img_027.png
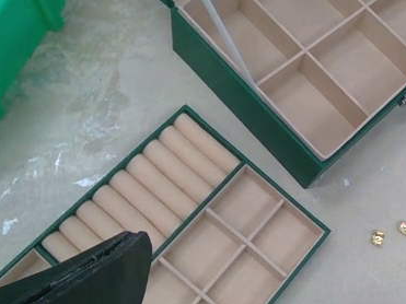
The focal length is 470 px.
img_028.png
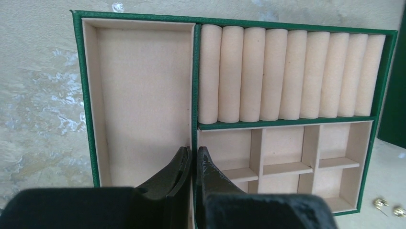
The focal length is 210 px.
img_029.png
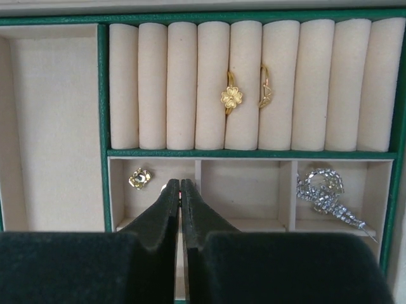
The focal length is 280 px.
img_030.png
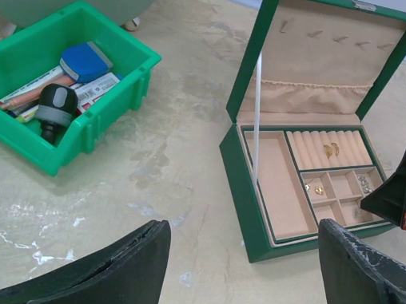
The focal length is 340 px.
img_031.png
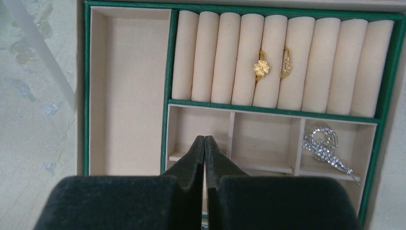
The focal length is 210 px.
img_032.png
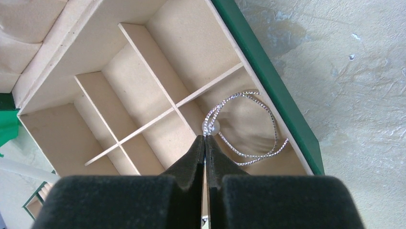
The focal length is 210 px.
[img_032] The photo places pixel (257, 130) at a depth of 0.18m.
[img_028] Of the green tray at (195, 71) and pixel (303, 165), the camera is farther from pixel (303, 165).
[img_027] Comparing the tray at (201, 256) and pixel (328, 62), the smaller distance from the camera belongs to the tray at (201, 256).
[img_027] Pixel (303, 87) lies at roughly 0.42m from the camera.
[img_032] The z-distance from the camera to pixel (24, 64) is 0.18m.
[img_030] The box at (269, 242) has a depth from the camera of 0.38m.
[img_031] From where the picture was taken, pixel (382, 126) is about 0.14m away.
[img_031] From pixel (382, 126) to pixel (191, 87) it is 0.13m.
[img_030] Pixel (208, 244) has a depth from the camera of 0.42m.
